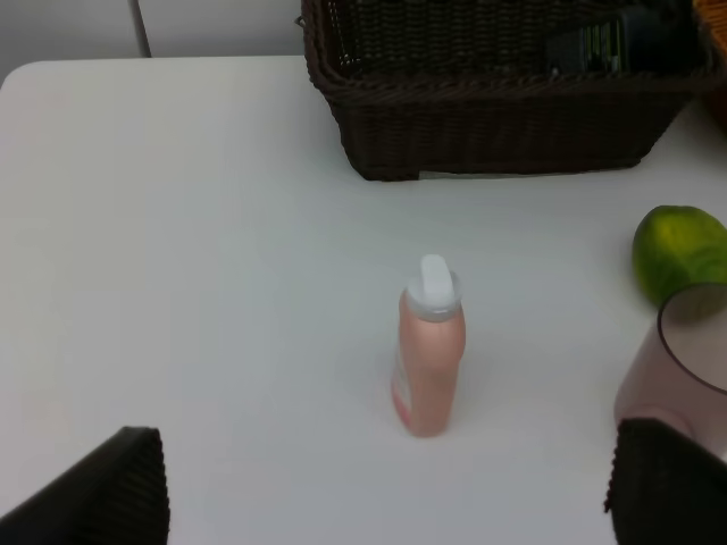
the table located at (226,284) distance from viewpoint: 0.470 metres
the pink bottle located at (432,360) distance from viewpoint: 0.343 metres
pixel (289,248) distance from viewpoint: 0.493 metres
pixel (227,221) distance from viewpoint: 0.507 metres
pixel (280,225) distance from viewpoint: 0.506 metres
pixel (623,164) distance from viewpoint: 0.542 metres
